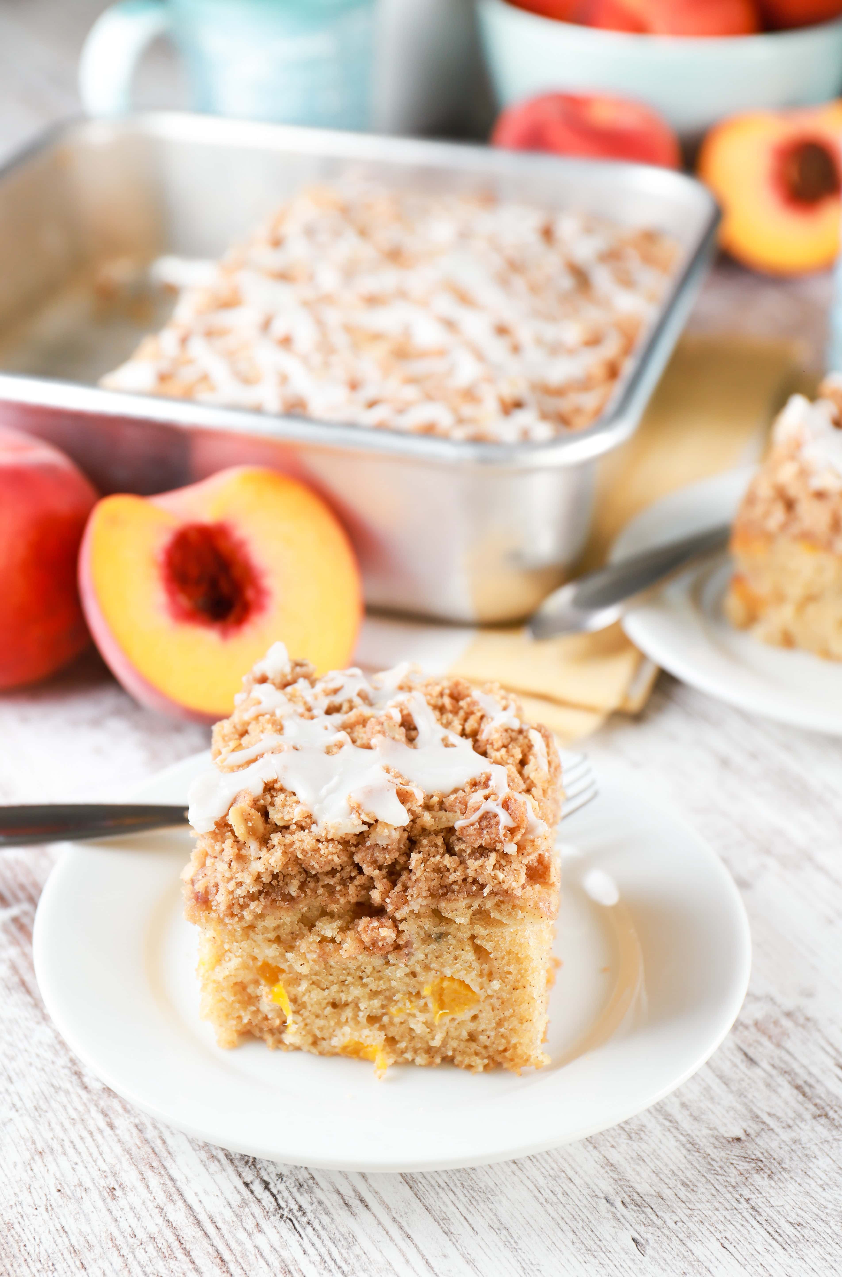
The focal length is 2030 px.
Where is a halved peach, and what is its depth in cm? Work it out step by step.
Position in the image: (217, 586)
Endpoints: (85, 612), (353, 558)
Size in the image = √((353 − 85)² + (612 − 558)²) = 273 px
True size ≈ 7.6 cm
Depth = focal length × true size ÷ size in the image = 2030 × 7.6 ÷ 273 = 56.5 cm
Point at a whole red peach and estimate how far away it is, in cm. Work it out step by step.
Position in the image: (588, 129)
Endpoints: (498, 119), (677, 139)
Size in the image = √((677 − 498)² + (139 − 119)²) = 180 px
True size ≈ 6.9 cm
Depth = focal length × true size ÷ size in the image = 2030 × 6.9 ÷ 180 = 77.8 cm
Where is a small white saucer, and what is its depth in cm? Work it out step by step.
Position in the image: (406, 1117)
Endpoints: (54, 1015), (744, 985)
Size in the image = √((744 − 54)² + (1015 − 985)²) = 691 px
True size ≈ 15.7 cm
Depth = focal length × true size ÷ size in the image = 2030 × 15.7 ÷ 691 = 46.1 cm
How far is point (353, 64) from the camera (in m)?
0.79
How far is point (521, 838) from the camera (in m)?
0.45
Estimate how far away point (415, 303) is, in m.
0.67
